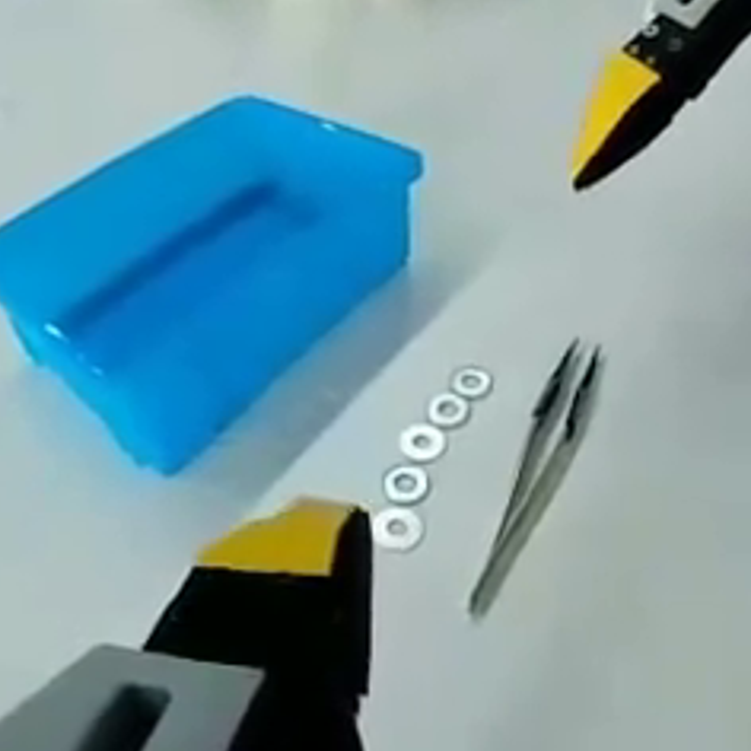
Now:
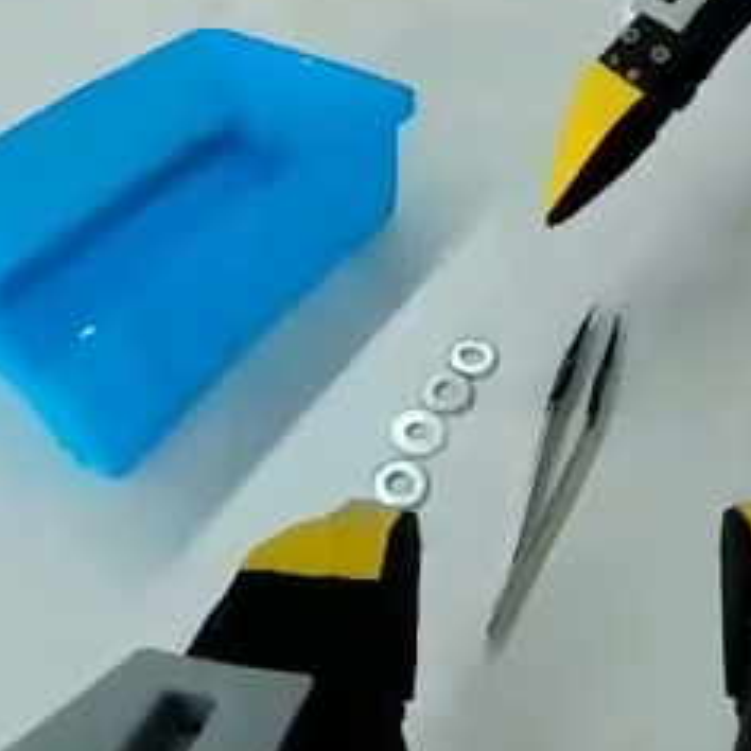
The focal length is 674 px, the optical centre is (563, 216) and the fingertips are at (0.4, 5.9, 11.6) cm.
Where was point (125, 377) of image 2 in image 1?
[183, 391]
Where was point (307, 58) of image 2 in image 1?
[329, 125]
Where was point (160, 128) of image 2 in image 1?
[205, 186]
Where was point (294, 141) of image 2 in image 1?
[320, 198]
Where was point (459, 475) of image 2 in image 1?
[455, 479]
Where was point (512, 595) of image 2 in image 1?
[492, 580]
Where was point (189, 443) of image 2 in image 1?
[234, 448]
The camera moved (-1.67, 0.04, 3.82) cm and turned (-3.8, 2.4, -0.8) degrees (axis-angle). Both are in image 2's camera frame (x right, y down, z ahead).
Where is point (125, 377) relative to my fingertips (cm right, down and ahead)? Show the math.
Same point in image 1: (183, 391)
Lens distortion: too large to triangulate
Depth by eye ≈ 14.3 cm
Right of the camera ≈ -11.2 cm
Down from the camera ≈ 4.1 cm
From the fingertips = (right, down, depth) − fingertips = (-11.2, 4.1, 14.3) − (0.4, 5.9, 11.6) = (-11.6, -1.8, 2.7) cm
If I closed now, would that point be between the fingertips? no
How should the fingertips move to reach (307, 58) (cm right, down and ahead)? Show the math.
Same point in image 1: (329, 125)
Lens distortion: too large to triangulate
Depth by eye ≈ 24.8 cm
Right of the camera ≈ -10.2 cm
Down from the camera ≈ -6.2 cm
From the fingertips = (right, down, depth) − fingertips = (-10.2, -6.2, 24.8) − (0.4, 5.9, 11.6) = (-10.6, -12.1, 13.2) cm
If I closed now, would that point be between the fingertips? no
